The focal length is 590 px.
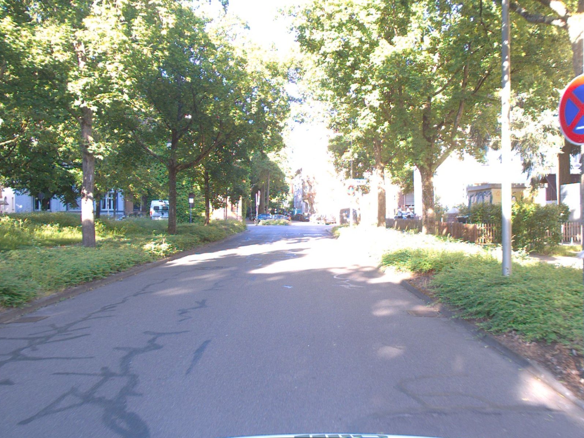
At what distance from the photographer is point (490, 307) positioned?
7.84 m

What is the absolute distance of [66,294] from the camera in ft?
39.0

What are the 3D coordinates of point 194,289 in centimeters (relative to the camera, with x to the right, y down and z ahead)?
(-208, 143, 1267)

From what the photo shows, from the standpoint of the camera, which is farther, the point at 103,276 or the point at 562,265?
the point at 103,276

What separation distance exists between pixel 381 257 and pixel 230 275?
5516 millimetres

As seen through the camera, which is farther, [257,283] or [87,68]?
[87,68]

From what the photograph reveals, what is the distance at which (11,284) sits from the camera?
32.7 ft

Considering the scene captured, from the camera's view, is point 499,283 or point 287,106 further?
point 287,106

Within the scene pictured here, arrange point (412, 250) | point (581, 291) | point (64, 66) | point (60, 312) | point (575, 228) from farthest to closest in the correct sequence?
point (575, 228) > point (64, 66) > point (412, 250) > point (60, 312) > point (581, 291)

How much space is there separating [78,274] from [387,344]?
8365mm

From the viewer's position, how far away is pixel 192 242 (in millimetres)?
26325

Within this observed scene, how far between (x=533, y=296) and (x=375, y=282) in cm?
633

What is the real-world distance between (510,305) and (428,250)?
7.70m

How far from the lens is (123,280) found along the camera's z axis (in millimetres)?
14909

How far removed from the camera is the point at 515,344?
21.9 feet

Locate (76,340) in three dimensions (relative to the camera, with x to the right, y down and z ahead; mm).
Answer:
(-2784, 1493, 7709)

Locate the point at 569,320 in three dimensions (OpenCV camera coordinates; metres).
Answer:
(2.90, 1.01, 6.06)

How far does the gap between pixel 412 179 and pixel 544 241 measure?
4363 cm

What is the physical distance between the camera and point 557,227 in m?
25.9

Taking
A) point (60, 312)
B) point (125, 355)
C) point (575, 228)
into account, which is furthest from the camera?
point (575, 228)

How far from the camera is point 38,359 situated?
6.71m

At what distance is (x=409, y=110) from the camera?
21672mm

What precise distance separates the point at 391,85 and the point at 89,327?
1249 centimetres
